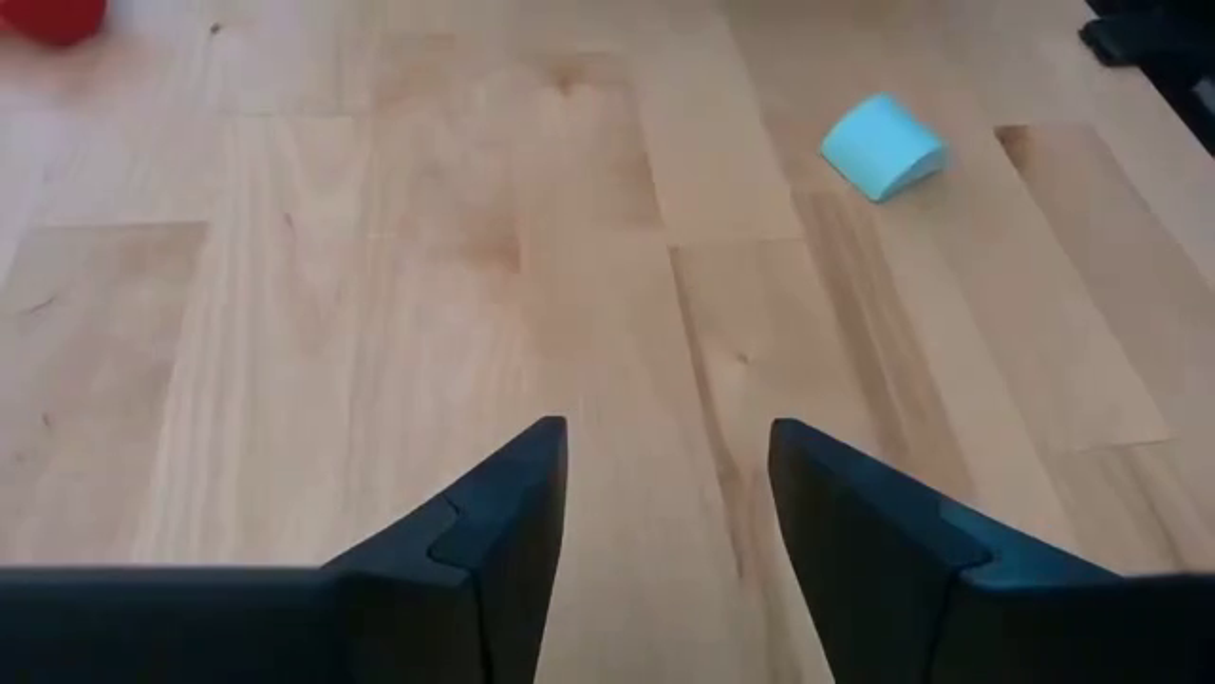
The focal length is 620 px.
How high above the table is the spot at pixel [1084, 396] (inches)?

Its height is 0.0 inches.

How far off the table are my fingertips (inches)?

The tips are 2.0 inches up.

